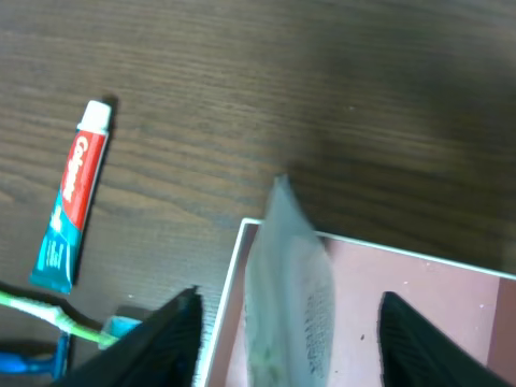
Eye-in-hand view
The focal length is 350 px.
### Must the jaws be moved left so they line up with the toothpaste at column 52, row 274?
yes

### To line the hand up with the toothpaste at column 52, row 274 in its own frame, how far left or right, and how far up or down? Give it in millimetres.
left: 178 mm, down: 94 mm

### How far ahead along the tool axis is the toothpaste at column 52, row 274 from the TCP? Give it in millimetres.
139 mm

